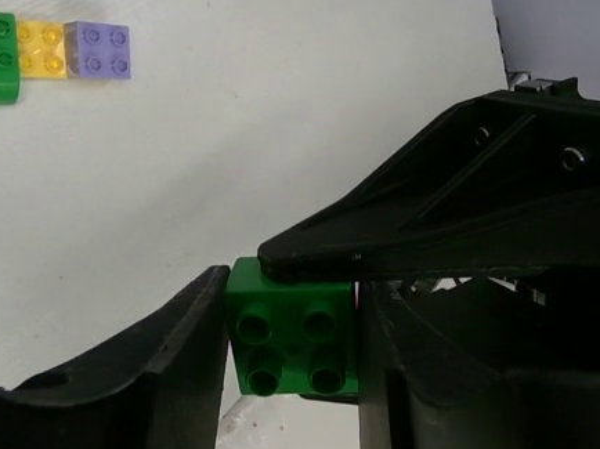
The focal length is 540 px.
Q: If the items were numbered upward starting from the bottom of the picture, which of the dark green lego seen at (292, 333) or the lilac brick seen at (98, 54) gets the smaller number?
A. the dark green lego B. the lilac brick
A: A
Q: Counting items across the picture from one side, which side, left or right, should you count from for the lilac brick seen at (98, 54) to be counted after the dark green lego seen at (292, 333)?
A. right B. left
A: A
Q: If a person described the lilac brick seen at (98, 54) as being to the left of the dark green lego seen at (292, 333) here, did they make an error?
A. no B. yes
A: A
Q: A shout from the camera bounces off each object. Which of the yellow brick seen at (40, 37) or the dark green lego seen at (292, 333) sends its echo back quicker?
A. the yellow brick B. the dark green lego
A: B
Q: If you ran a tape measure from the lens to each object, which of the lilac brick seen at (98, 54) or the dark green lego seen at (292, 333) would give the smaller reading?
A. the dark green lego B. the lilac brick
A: A
